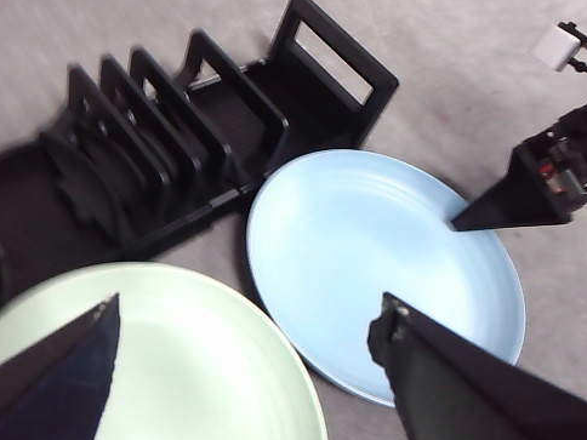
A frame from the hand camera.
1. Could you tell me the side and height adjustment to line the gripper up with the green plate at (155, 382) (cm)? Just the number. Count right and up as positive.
(-5.5, -13.9)
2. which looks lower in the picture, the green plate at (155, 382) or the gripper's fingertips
the green plate at (155, 382)
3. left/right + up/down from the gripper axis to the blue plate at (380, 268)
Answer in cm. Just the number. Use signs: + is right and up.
(9.5, -11.6)
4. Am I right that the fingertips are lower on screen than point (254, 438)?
no
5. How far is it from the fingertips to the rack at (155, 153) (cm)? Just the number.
22.0
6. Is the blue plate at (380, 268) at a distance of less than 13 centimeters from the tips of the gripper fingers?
no
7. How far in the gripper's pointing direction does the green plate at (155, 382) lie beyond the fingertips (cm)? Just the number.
14.9
